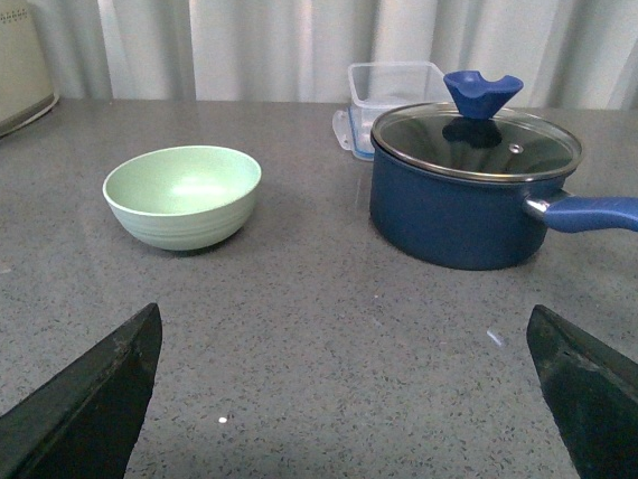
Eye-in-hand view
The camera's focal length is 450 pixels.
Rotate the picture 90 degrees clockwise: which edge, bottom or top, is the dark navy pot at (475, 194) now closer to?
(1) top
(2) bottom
(2)
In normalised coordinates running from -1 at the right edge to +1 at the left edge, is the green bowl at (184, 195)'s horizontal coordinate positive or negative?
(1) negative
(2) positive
(2)
